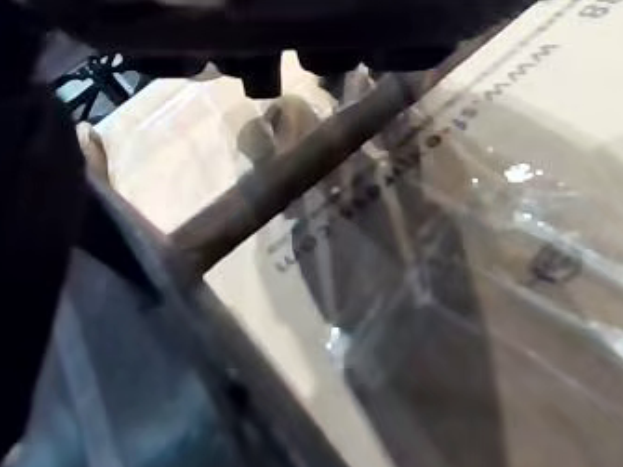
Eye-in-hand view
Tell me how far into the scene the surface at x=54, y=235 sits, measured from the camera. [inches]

About 2.6 in.

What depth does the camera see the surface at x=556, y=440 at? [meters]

Estimated at 0.106 m.

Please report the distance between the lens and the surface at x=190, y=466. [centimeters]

It's 10.3 cm away.

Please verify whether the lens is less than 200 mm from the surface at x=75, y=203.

Yes.

